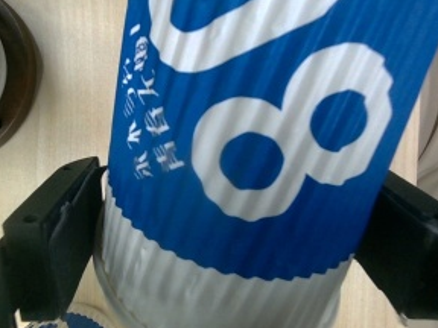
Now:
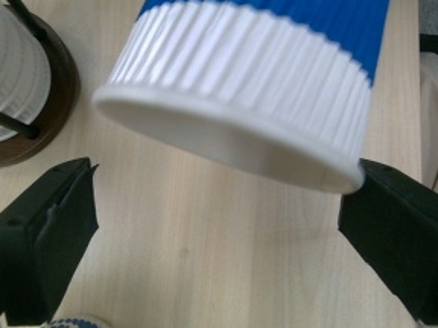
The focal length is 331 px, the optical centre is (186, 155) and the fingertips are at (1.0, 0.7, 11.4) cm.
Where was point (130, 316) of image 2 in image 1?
[119, 302]
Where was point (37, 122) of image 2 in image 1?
out of view
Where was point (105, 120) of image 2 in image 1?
[76, 102]
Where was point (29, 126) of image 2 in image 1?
out of view
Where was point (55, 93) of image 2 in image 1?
[13, 76]
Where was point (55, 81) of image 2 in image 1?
[11, 62]
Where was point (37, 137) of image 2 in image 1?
[0, 128]
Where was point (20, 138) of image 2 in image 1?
out of view
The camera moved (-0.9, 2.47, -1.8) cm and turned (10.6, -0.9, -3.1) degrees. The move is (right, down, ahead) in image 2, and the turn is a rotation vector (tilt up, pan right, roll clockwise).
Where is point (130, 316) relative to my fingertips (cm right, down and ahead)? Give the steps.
Same point in image 1: (119, 302)
Lens distortion: small
Corrected for the turn = (119, 302) rotated by (-10.6, 0.9, 3.1) degrees = (107, 378)
Parallax in y = 378 - 316 = 62 px
Pixels from centre = 378 - 155 = 223 px
Depth = (focal length * move down - pixels from centre * move ahead) / parallax = (331 * 2.47 - 223 * (-1.8)) / 62 = (817.57 - (-401.4)) / 62 = 1218.97 / 62 = 19.7 cm
Right of the camera = (x - centre x) * depth / focal length = (130 - 186) * 19.7 / 331 = -3.3 cm
Down from the camera = (y - centre y) * depth / focal length = (316 - 155) * 19.7 / 331 = 9.6 cm
From the fingertips = (right, down, depth) - fingertips = (-3.3, 9.6, 19.7) - (1.0, 0.7, 11.4) = (-4.3, 8.9, 8.3) cm
Between the fingers? no
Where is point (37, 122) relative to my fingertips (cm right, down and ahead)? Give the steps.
Same point in image 1: out of view, so can't triangulate
Depth ~ 20.3 cm
Right of the camera = (x - centre x) * depth / focal length = (37 - 186) * 20.3 / 331 = -9.1 cm
Down from the camera = (y - centre y) * depth / focal length = (122 - 155) * 20.3 / 331 = -2.0 cm
From the fingertips = (right, down, depth) - fingertips = (-9.1, -2.0, 20.3) - (1.0, 0.7, 11.4) = (-10.1, -2.7, 8.9) cm
Between the fingers? no
